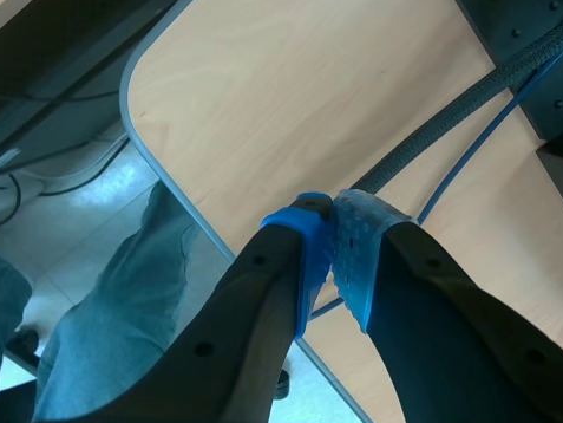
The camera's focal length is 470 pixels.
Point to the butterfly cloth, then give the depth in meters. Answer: I can't tell, because I don't see any butterfly cloth.
How far does the wooden desk seen at column 299, row 80 lie from the point of view of this shot? Report lengths in meters. Reply in plain English. Answer: The depth is 0.327 m.
